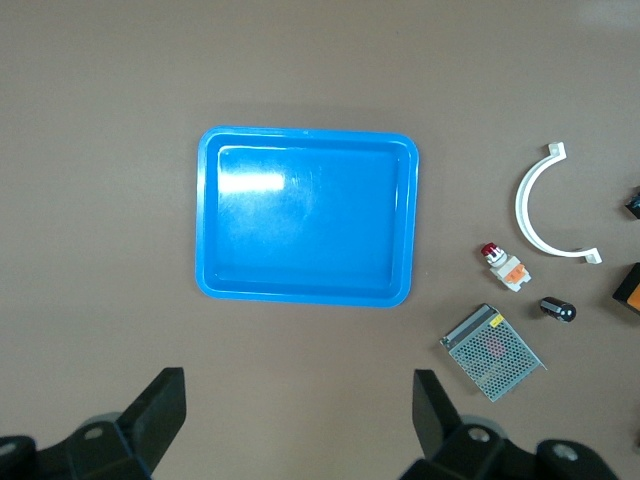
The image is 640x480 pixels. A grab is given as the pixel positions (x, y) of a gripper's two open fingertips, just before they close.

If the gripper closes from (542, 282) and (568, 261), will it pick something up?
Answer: No

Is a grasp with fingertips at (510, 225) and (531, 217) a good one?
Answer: Yes

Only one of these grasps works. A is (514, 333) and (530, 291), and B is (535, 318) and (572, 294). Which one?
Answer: B

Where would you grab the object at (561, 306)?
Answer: [[548, 321], [561, 293]]

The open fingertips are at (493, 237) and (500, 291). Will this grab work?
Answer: Yes

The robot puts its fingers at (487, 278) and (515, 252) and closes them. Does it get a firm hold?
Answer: Yes

